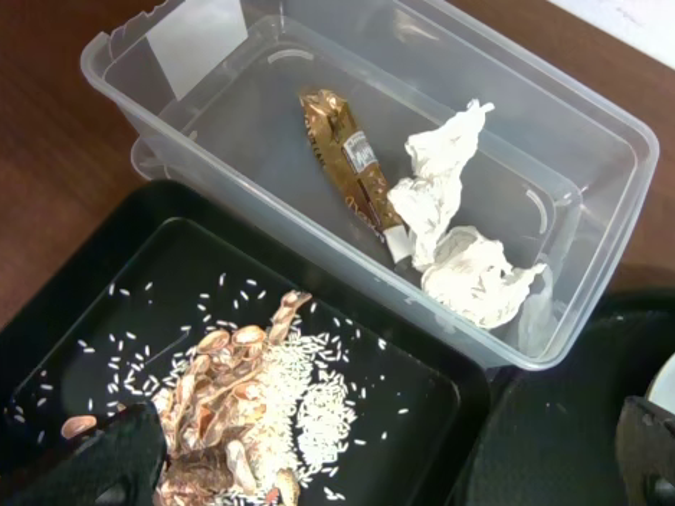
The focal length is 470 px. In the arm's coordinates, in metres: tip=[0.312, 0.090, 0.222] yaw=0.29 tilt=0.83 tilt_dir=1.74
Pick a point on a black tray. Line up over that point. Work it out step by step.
Black tray: pixel (167, 243)
Going straight down, the gripper lands at: (343, 434)
Gap right in the image ≈ -0.132 m
Gap up in the image ≈ 0.126 m
Image right, in the arm's axes = (cos(yaw), sin(yaw)) = (cos(0.29), sin(0.29)) = (0.958, 0.286)
Image up, in the arm's axes = (-sin(yaw), cos(yaw)) = (-0.286, 0.958)
Move = gap right × image right + gap up × image up = -0.132 × (0.958, 0.286) + 0.126 × (-0.286, 0.958) = (-0.162, 0.083) m
Goal = tip + move = (0.312, 0.090) + (-0.162, 0.083) = (0.150, 0.173) m
Length of the move = √((-0.162)² + 0.083²) = 0.182 m
Lined up to begin with (within 0.02 m)? 0.182 ≥ 0.02, so no
